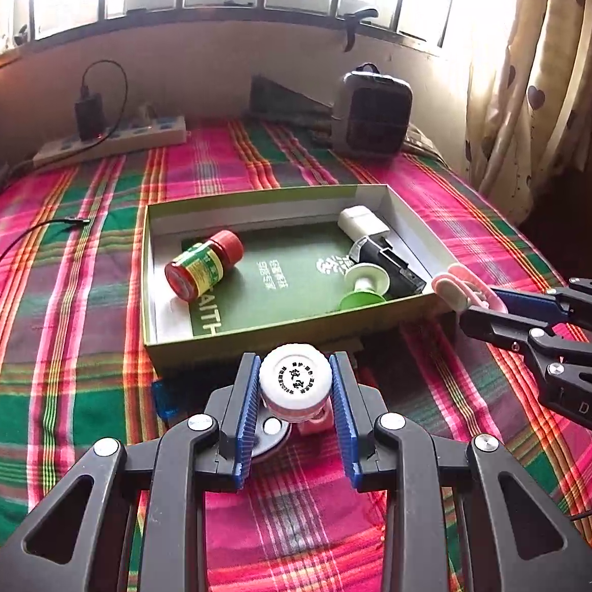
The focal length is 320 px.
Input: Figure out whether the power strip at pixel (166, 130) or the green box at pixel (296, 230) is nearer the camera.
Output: the green box
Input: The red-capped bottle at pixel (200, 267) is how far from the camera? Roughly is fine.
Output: approx. 8 in
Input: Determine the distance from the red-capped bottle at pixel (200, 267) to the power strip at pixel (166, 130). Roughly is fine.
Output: approx. 12 in
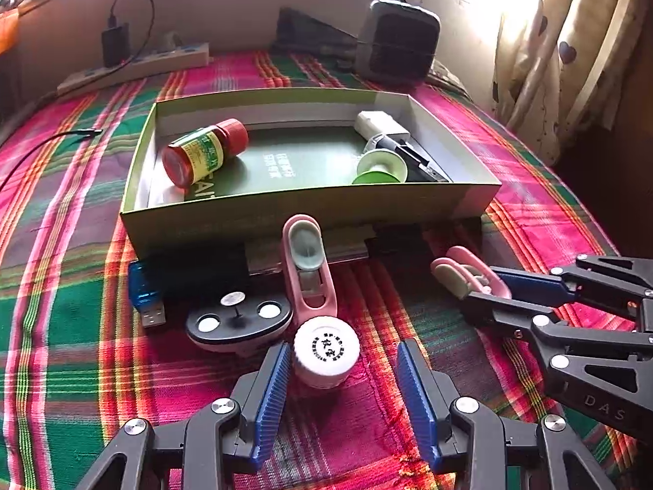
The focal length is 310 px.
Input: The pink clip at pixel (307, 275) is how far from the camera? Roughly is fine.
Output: approx. 5 in
